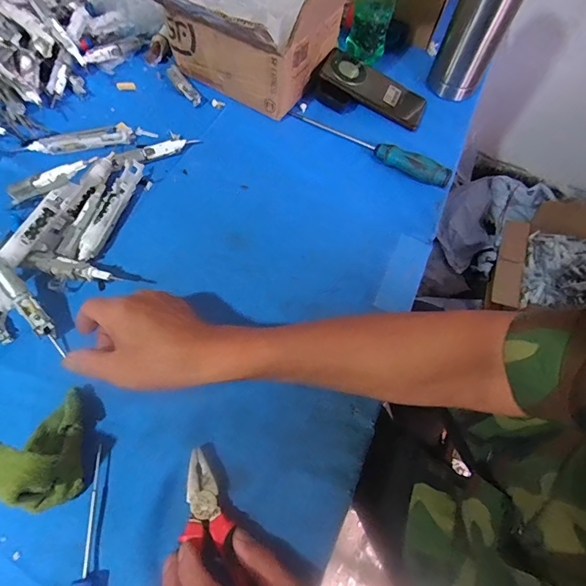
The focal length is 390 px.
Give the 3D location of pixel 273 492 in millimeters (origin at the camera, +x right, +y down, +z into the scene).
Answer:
(-17, 181, 355)

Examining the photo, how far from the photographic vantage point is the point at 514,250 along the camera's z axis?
99.3 cm

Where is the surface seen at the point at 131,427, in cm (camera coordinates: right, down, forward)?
(-15.3, 12.7, 36.9)

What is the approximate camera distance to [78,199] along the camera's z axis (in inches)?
18.05

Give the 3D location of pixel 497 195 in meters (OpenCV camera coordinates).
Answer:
(0.559, -0.265, 1.065)

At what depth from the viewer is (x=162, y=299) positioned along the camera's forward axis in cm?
35.1

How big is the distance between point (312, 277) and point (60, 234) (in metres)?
0.29

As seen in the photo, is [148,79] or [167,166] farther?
[148,79]

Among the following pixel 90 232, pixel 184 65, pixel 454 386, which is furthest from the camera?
pixel 184 65

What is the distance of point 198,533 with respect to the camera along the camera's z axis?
31.9 centimetres

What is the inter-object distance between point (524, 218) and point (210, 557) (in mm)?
1122

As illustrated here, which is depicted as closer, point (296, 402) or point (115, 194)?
point (296, 402)

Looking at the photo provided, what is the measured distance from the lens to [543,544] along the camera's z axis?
0.35m

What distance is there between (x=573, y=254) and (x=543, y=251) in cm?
7.7

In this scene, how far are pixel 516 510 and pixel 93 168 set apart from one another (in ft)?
2.00

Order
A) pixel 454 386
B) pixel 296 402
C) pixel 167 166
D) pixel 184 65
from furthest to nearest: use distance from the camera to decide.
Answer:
pixel 184 65 > pixel 167 166 > pixel 296 402 > pixel 454 386

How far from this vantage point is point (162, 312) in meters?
0.34

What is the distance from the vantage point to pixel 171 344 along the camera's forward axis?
0.32 meters

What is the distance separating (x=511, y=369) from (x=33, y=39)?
674mm

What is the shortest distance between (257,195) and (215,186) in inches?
2.20

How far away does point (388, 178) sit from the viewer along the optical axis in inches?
20.92

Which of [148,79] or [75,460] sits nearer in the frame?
[75,460]

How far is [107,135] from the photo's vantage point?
0.51m
